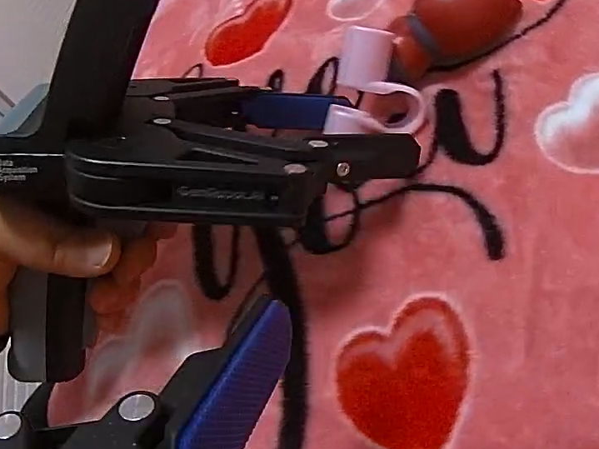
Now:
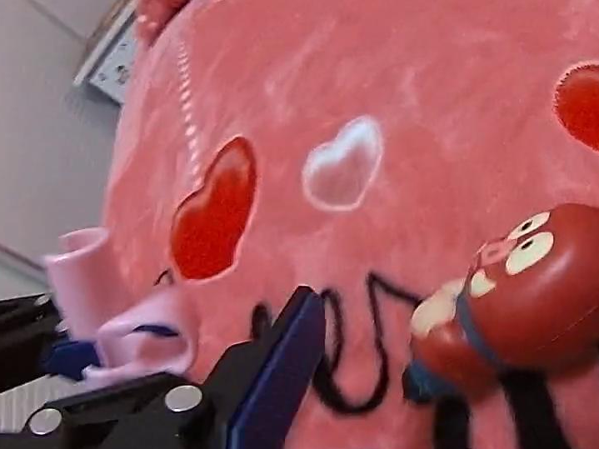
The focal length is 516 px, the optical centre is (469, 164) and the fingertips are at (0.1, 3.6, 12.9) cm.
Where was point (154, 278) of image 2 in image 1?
[184, 70]
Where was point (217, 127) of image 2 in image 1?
out of view
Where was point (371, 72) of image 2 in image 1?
out of view
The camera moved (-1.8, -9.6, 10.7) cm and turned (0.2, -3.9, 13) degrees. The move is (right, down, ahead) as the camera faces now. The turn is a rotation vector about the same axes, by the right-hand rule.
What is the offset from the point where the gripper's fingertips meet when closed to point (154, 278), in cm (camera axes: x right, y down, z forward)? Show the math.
In image 1: (184, 70)
Lens distortion: too large to triangulate
Depth by eye: about 27.8 cm
Right of the camera: about -20.1 cm
Down from the camera: about 7.2 cm
Offset = (right, down, depth) - fingertips = (-20.1, 7.2, 27.8) - (0.1, 3.6, 12.9) = (-20.2, 3.6, 14.9) cm
Between the fingers? no
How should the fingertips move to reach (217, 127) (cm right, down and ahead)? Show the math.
In image 1: out of view, so can't triangulate
Depth by eye: about 32.3 cm
Right of the camera: about -17.3 cm
Down from the camera: about -2.6 cm
Offset = (right, down, depth) - fingertips = (-17.3, -2.6, 32.3) - (0.1, 3.6, 12.9) = (-17.4, -6.2, 19.4) cm
Between the fingers? no
